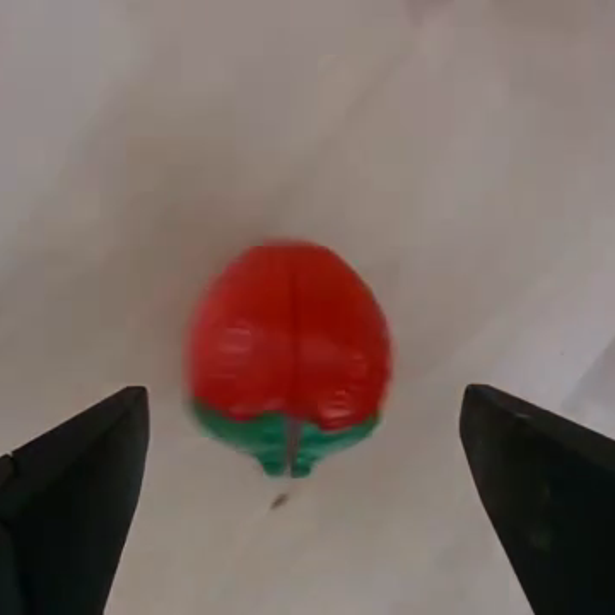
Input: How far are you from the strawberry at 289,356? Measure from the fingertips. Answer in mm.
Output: About 17 millimeters from the strawberry at 289,356.
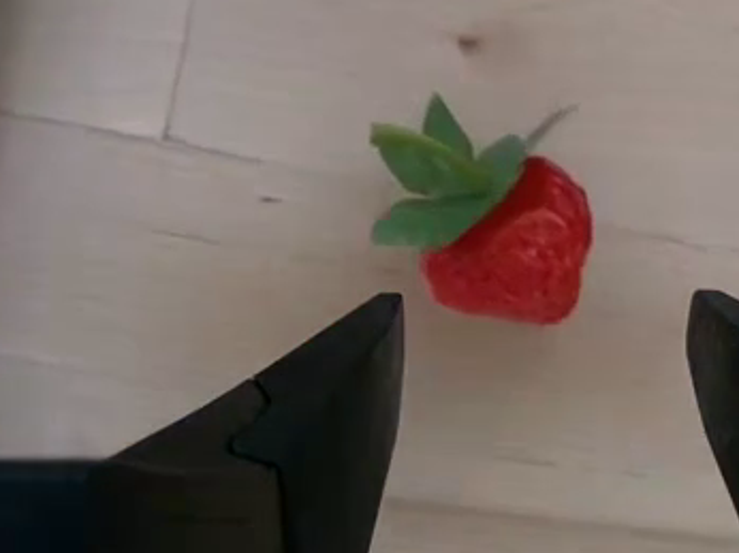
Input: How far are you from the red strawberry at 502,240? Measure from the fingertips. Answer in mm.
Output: About 14 millimeters from the red strawberry at 502,240.
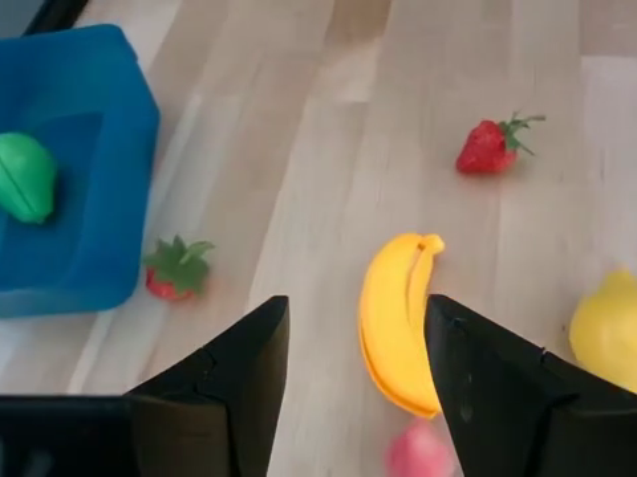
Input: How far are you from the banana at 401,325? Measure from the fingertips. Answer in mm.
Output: About 107 millimeters from the banana at 401,325.
